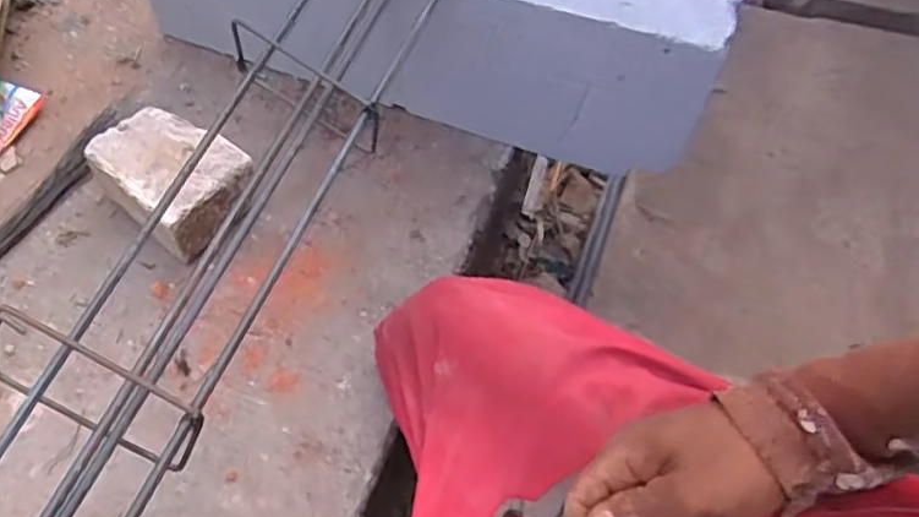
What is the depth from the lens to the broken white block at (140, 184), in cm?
74.4
